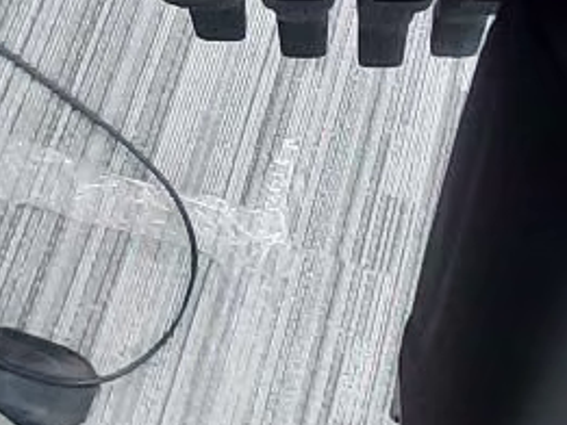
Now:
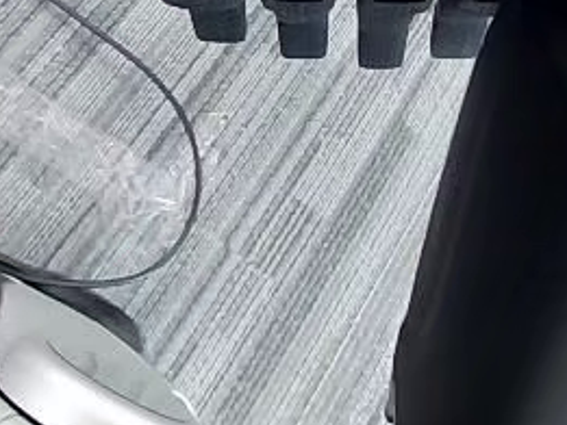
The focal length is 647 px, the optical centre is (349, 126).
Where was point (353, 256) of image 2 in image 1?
hidden
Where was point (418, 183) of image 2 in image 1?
hidden
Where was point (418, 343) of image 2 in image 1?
on the gripper
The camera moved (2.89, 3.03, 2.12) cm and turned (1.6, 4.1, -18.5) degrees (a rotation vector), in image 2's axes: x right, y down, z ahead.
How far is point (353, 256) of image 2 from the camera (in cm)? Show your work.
Same point in image 1: hidden, so can't triangulate
Depth by eye ≈ 67.8 cm
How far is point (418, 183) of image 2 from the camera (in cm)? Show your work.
Same point in image 1: hidden, so can't triangulate
Depth by eye ≈ 71.9 cm
